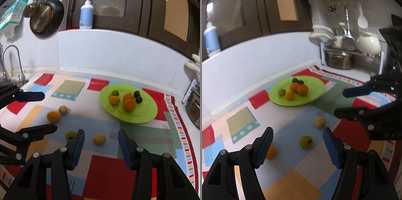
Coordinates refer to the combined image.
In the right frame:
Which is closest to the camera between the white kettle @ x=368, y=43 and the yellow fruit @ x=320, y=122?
the yellow fruit
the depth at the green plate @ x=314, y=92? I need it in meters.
0.331 m
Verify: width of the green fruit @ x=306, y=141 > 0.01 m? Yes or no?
yes
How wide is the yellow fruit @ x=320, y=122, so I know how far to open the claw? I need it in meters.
0.027 m
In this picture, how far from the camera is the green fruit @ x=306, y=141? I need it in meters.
0.174 m
